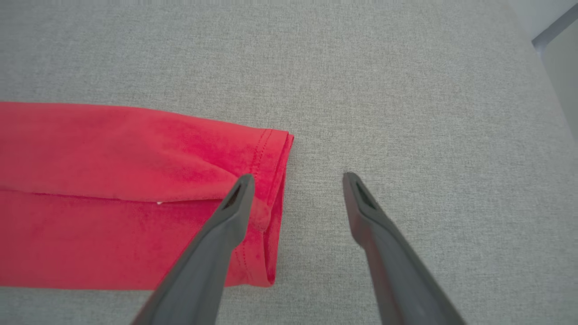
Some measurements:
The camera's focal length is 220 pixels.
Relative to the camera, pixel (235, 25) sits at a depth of 22.3 centimeters.
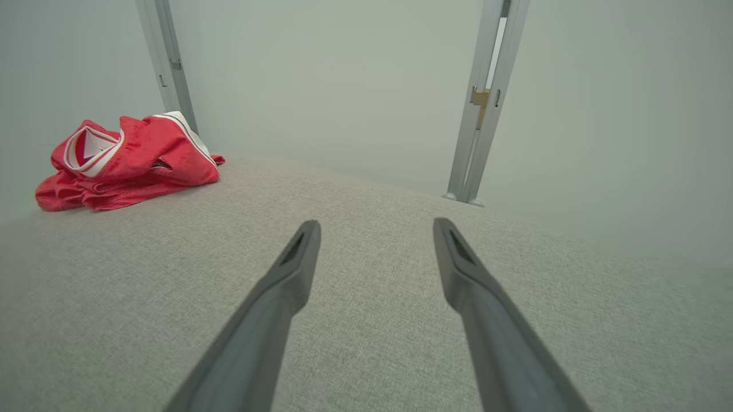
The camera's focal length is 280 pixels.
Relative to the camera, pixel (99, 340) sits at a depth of 21.5 centimeters.
